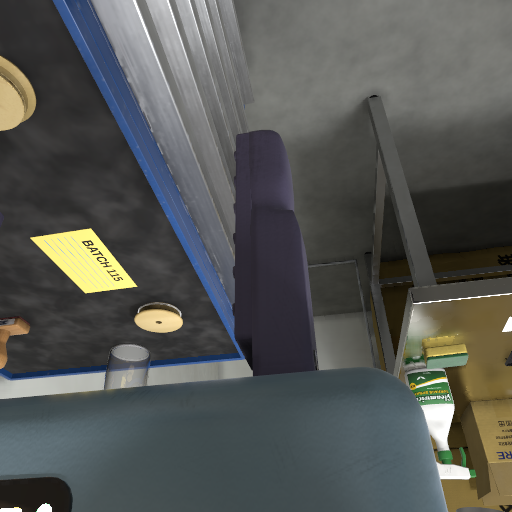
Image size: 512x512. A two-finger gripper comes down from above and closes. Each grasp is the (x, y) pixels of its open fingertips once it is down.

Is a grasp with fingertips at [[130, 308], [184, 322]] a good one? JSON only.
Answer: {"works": true}

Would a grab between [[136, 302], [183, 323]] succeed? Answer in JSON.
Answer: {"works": true}

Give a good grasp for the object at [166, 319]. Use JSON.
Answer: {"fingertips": [[128, 311], [190, 316]]}

